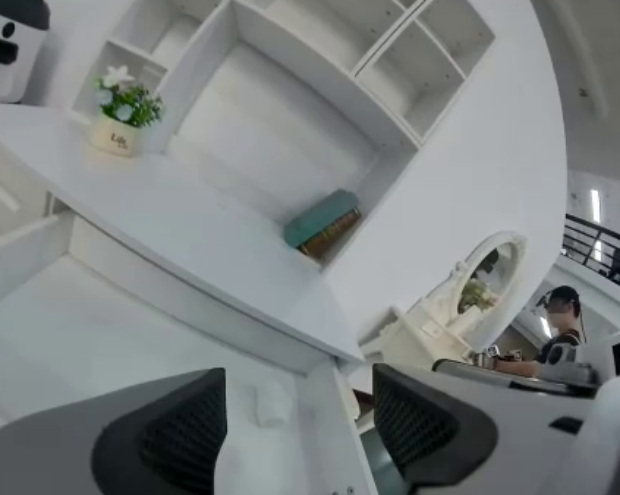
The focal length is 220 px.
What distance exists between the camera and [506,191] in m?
1.02

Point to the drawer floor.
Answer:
[59, 324]

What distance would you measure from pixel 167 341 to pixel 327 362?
298mm

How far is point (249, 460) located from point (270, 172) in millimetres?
822

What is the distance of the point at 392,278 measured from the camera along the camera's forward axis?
1072 millimetres

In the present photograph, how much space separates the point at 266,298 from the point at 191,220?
0.734 feet

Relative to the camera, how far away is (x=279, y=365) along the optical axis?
41.4 centimetres

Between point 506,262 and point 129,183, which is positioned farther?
point 506,262

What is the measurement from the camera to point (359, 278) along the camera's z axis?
40.73 inches

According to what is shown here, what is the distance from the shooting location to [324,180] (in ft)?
2.79

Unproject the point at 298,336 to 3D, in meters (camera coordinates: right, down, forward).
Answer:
(-0.019, 0.143, 0.338)

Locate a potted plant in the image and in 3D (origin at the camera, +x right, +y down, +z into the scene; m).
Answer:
[125,112], at (-0.383, -0.291, 0.344)

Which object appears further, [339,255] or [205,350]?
[339,255]

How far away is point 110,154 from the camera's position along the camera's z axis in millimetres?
389

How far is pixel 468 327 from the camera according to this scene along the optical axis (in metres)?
1.21

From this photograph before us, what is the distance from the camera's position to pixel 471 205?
1006 mm

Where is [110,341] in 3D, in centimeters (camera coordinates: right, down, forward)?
(-28.1, 12.9, 23.0)

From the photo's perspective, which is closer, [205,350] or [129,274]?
[129,274]

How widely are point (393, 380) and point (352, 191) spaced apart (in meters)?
0.86
